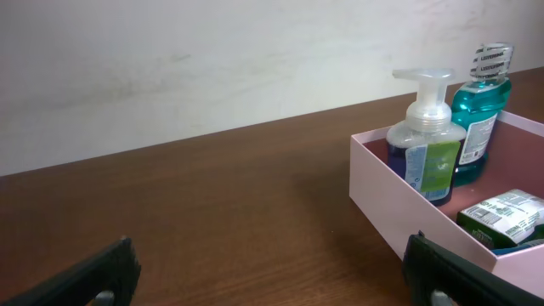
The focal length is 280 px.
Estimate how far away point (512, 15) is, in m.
0.65
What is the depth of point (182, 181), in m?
0.47
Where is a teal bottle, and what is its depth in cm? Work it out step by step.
Position in the image: (480, 98)
Edges: (452, 104), (495, 119)
Apparent size = sqrt((495 - 452)**2 + (119 - 104)**2) = 46 px
Physical size ~ 5.3 cm
Depth = focal length * physical size / apparent size = 280 * 5.3 / 46 = 32.3 cm
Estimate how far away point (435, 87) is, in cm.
27.0
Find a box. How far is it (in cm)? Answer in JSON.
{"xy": [401, 213], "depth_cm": 26.4}
